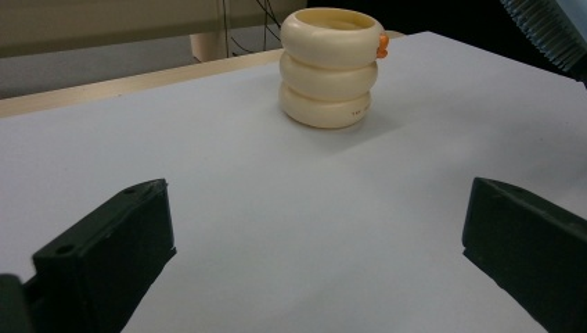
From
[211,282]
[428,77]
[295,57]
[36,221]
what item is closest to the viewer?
[211,282]

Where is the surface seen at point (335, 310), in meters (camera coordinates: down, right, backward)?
(0.083, 0.025, -0.175)

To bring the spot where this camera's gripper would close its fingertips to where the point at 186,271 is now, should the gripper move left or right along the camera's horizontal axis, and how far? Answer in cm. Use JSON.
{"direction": "left", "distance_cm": 7.6}

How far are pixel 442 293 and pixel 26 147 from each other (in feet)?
1.150

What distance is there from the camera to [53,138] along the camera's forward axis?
0.277 metres

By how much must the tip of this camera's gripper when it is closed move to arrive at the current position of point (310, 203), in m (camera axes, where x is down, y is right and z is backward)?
(0.021, 0.004, -0.125)

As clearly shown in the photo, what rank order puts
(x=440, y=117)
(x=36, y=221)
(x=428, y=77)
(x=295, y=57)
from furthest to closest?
1. (x=428, y=77)
2. (x=440, y=117)
3. (x=295, y=57)
4. (x=36, y=221)

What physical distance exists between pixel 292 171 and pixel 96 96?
292mm

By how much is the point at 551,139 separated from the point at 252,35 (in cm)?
220.6

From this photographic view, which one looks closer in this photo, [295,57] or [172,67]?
[295,57]

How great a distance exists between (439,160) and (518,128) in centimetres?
14.2

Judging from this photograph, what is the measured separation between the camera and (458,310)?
18.0 centimetres

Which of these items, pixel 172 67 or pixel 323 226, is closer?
pixel 323 226

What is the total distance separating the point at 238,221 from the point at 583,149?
0.378m

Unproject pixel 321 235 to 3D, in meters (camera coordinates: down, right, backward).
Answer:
(0.049, 0.020, -0.216)

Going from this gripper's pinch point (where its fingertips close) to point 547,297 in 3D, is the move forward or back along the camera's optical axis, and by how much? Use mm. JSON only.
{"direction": "back", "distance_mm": 44}

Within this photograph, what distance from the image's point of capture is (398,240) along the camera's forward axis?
8.54 inches

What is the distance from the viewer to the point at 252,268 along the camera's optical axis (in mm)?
192

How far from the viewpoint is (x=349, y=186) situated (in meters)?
0.257

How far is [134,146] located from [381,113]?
0.879 ft

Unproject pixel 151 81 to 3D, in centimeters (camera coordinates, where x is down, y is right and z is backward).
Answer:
(-12.3, -20.3, -42.9)

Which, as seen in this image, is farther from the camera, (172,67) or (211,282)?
(172,67)

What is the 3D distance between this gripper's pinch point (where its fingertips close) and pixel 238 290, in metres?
0.103

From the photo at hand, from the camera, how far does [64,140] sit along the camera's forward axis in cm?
27.5

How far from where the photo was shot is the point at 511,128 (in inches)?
13.86

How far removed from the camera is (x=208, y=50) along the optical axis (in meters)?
1.889

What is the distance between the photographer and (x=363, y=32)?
0.265 meters
